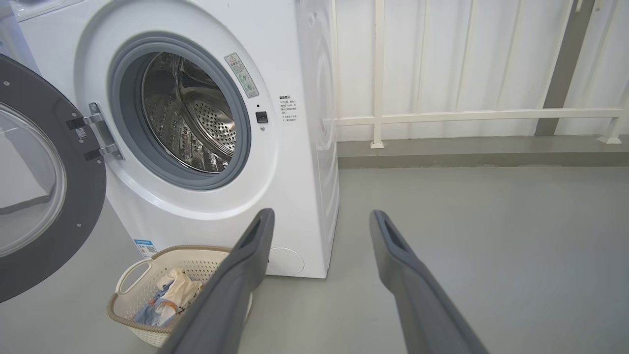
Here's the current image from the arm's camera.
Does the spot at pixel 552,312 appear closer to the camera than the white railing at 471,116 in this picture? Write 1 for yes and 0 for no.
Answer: 1
